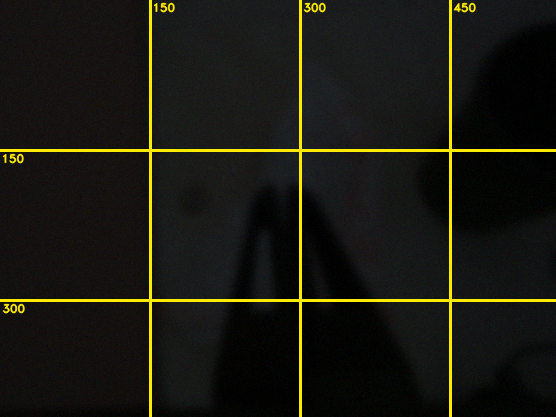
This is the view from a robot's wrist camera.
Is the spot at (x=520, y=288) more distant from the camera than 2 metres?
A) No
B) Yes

A

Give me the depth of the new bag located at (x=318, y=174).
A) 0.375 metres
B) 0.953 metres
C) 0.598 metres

C

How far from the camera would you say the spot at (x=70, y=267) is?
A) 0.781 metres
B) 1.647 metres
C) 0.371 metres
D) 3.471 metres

C

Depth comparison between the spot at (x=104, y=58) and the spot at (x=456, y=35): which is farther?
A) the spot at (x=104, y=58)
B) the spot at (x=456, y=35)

B

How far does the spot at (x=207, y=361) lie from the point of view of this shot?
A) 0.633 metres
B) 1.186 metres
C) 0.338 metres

A

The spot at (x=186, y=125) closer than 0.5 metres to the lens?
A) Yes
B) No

B

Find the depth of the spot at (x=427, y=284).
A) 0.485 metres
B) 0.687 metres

B

